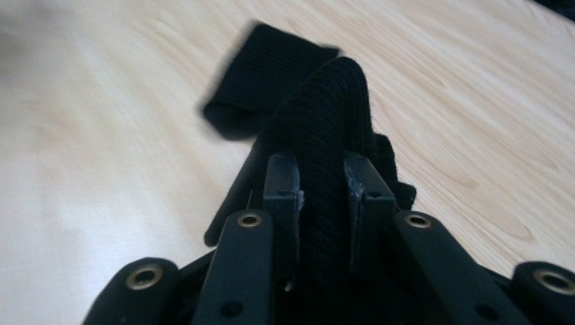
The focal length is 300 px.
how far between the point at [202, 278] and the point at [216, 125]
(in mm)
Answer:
About 155 mm, straight-line.
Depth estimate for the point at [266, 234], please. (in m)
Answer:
0.067 m.
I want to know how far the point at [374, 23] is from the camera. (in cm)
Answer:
The point at [374, 23] sits about 28.9 cm away.
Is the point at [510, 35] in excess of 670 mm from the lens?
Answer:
no
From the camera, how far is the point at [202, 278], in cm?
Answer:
Estimated at 6.8 cm.
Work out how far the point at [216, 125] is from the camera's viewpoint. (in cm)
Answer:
I'd say 21.0 cm.
